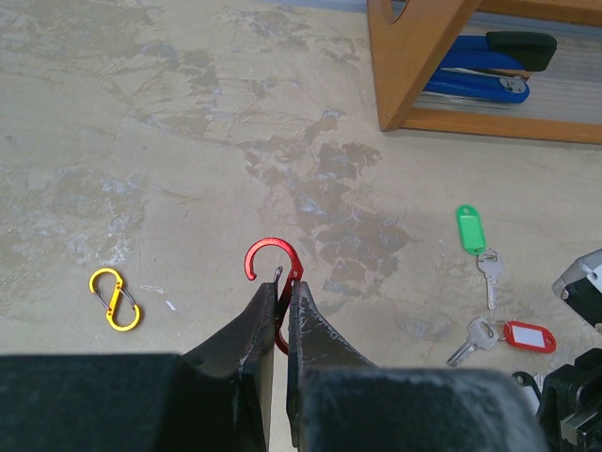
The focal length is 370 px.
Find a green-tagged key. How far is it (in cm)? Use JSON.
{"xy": [467, 216], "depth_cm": 33.8}
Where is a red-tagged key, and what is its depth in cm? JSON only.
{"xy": [521, 334], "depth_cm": 30.3}
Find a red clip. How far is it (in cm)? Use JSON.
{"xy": [295, 273], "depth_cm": 14.5}
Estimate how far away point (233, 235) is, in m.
0.30
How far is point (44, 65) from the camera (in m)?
0.33
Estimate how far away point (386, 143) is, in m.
0.35
